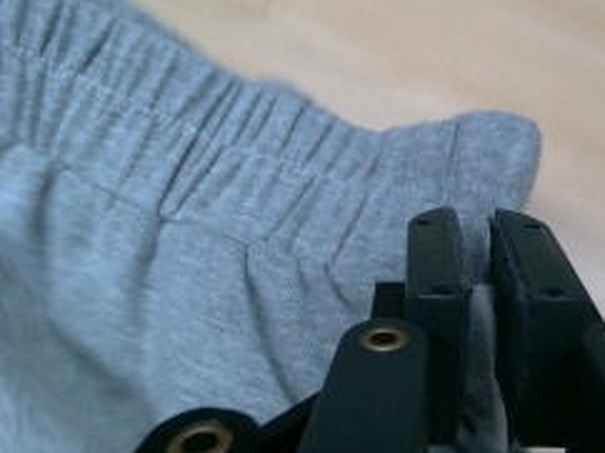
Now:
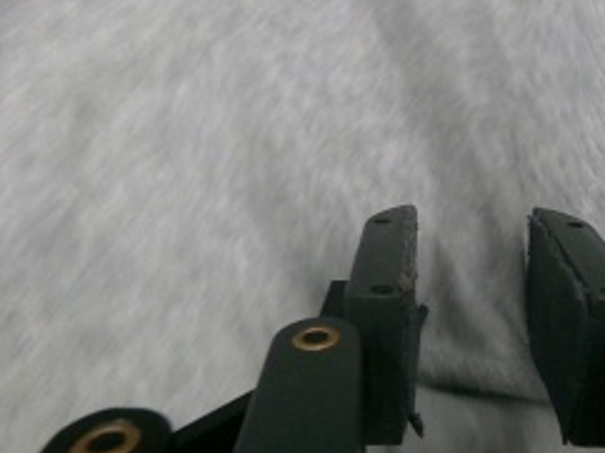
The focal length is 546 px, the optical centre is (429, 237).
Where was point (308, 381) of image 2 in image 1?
on the gripper
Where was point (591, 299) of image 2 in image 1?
on the gripper
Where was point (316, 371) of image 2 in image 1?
on the gripper
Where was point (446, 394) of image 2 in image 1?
out of view
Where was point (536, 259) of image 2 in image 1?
on the gripper
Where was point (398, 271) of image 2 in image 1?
on the gripper
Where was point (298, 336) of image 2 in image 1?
on the gripper
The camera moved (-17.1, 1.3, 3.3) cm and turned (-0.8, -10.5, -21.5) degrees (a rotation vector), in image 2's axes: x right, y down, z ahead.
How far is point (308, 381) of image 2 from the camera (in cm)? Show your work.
In image 1: it moves with the camera, so can't triangulate
Depth by eye ≈ 6.5 cm
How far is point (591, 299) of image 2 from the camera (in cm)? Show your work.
In image 1: it moves with the camera, so can't triangulate
Depth by eye ≈ 7.5 cm
